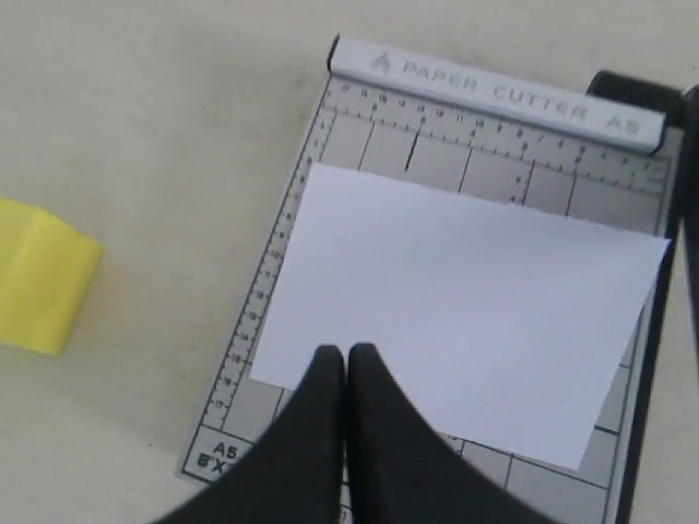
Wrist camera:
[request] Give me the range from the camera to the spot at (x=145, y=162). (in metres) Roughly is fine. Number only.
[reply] 0.33
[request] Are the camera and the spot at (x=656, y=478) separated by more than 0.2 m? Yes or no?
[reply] yes
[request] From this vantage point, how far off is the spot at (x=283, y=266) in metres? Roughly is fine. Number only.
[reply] 0.26
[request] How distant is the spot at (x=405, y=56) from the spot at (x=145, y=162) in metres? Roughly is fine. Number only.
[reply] 0.17
